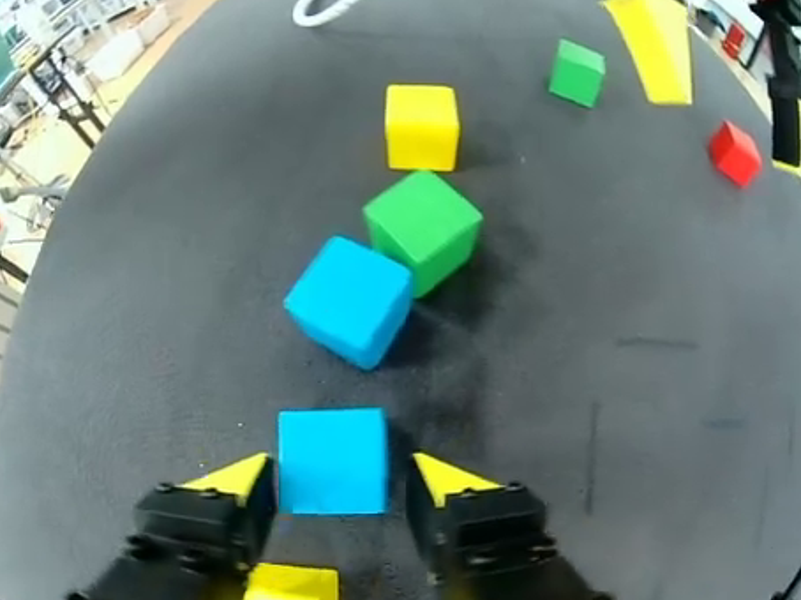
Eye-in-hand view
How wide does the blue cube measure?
Roughly 3.1 cm.
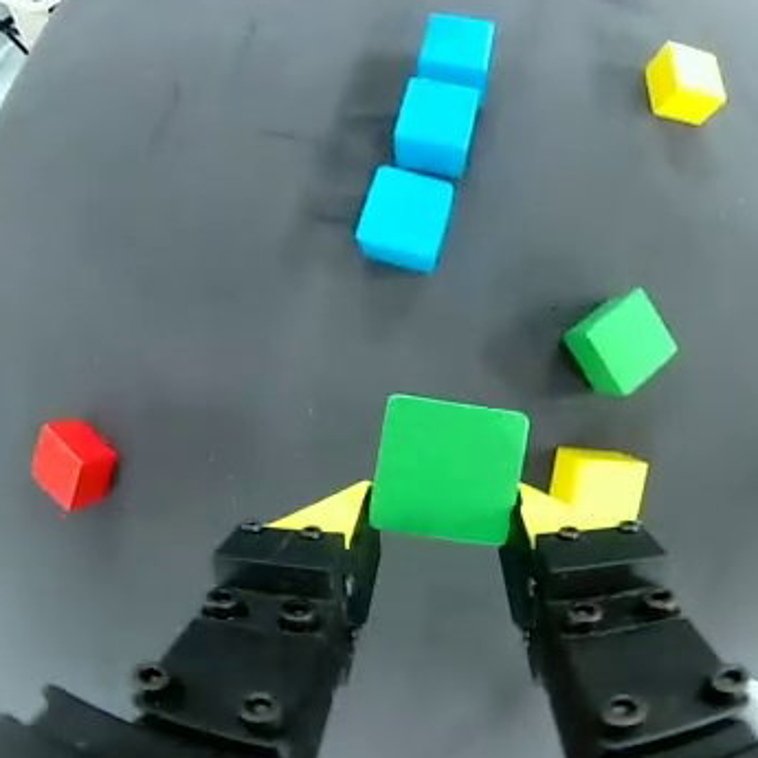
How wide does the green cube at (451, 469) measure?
Roughly 3.2 cm.
